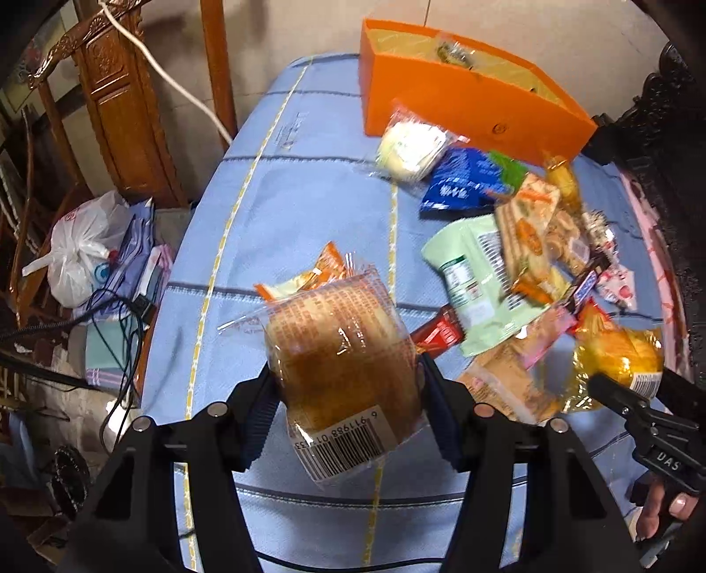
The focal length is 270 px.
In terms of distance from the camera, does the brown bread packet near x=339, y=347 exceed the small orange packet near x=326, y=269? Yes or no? no
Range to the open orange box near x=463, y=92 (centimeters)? 22.1 cm
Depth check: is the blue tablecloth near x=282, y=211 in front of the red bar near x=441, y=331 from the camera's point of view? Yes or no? no
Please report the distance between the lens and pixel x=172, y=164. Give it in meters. 0.430 m
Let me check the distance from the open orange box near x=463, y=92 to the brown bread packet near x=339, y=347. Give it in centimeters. 29.9 cm
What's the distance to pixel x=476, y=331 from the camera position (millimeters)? 197 mm
